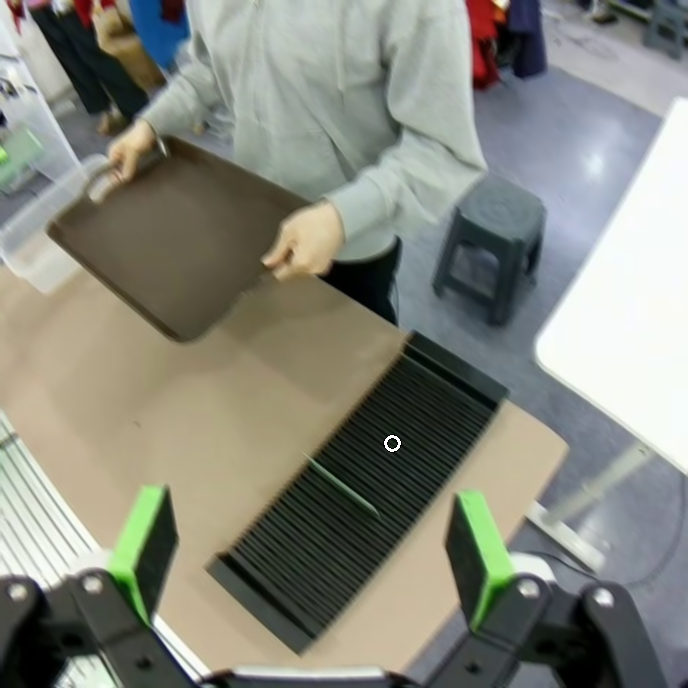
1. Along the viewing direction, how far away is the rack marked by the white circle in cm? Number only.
73.5
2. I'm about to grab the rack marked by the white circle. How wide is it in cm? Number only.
17.7
